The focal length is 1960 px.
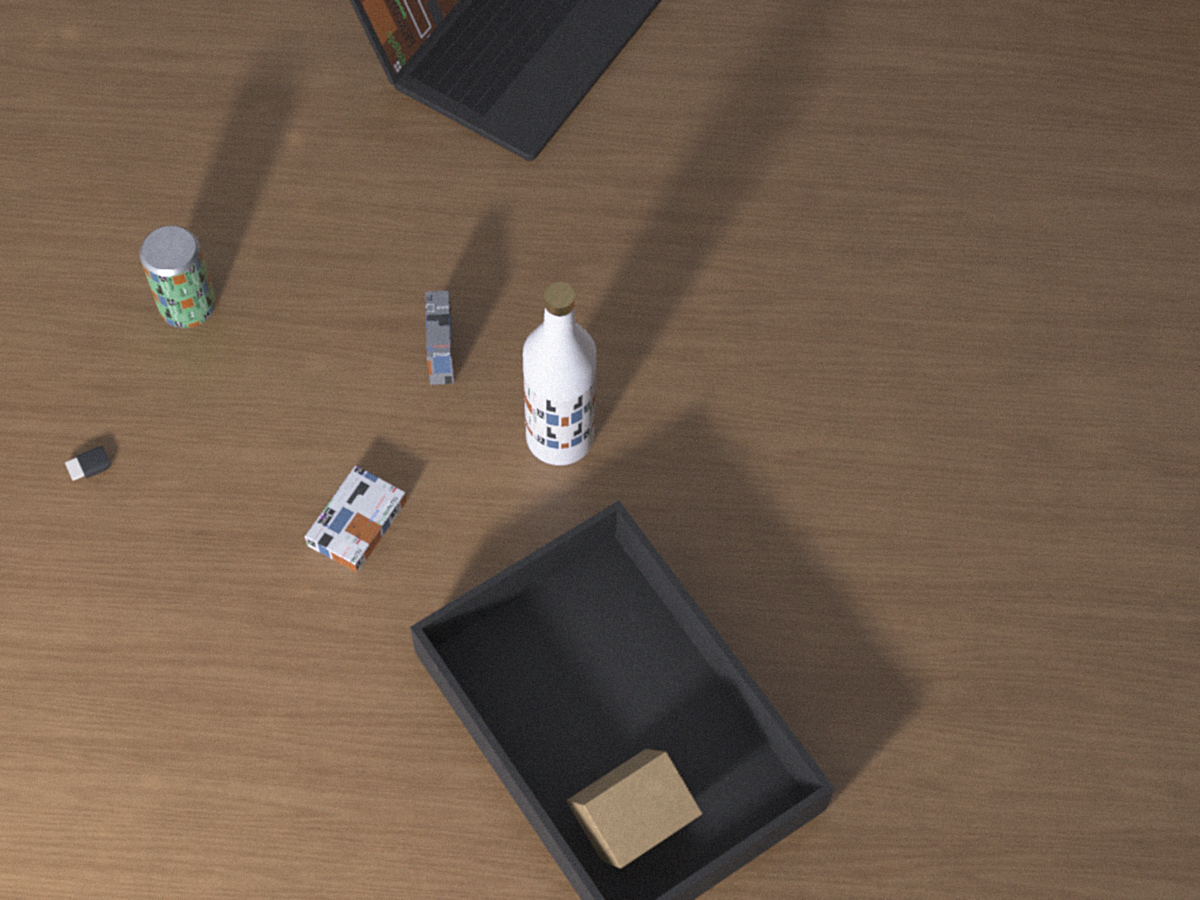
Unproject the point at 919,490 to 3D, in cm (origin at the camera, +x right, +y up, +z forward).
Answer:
(35.5, -4.5, 218.0)

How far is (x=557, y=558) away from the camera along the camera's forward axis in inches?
82.26

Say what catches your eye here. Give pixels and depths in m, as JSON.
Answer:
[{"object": "box", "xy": [356, 519], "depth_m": 2.125}]

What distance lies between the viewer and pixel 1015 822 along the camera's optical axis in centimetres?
201.1

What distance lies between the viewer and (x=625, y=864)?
1.913 m

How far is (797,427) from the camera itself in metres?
2.213

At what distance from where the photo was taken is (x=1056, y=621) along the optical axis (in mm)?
2112

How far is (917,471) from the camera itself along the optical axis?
219.0cm

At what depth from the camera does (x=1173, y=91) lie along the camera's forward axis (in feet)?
7.984

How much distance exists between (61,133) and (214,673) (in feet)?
2.407

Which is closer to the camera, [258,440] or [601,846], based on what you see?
[601,846]

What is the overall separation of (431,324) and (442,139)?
0.304m

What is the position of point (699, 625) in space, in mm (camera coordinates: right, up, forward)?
(103, -182, 2035)

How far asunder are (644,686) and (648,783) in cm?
16.1

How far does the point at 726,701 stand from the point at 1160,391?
63.2 centimetres

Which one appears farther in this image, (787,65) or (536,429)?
(787,65)

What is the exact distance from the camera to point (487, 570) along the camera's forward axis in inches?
83.77

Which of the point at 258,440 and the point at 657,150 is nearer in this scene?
the point at 258,440
